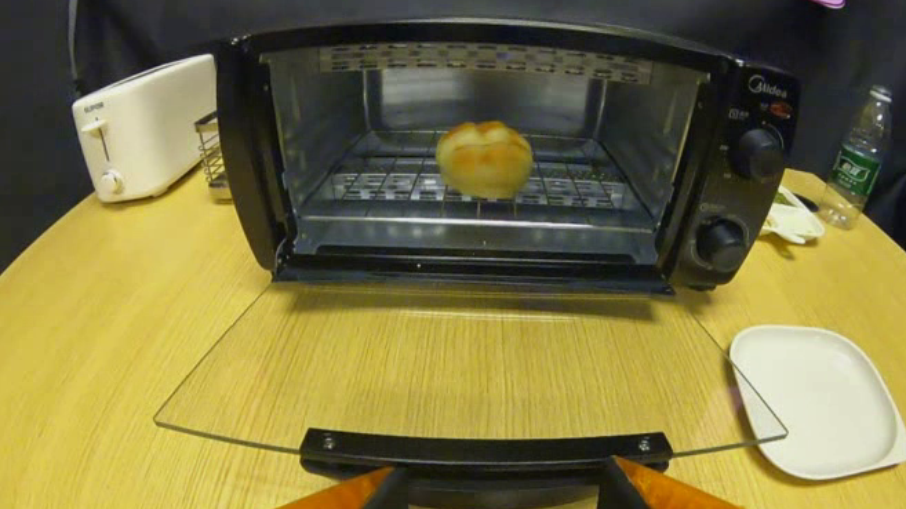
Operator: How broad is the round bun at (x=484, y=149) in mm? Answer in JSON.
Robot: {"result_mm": 61}
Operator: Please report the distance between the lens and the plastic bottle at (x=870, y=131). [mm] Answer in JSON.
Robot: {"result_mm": 341}
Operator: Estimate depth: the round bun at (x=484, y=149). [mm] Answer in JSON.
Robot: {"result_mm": 270}
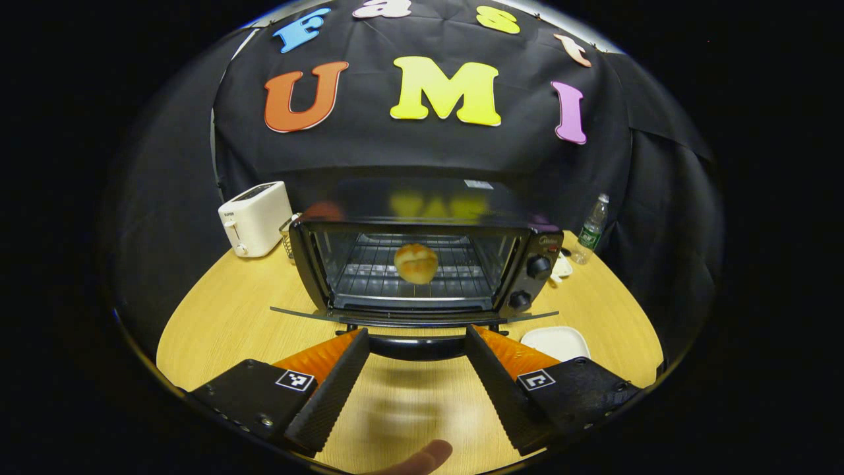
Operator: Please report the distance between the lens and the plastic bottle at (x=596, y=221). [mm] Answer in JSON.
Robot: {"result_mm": 364}
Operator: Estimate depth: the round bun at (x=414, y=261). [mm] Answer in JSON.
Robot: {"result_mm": 295}
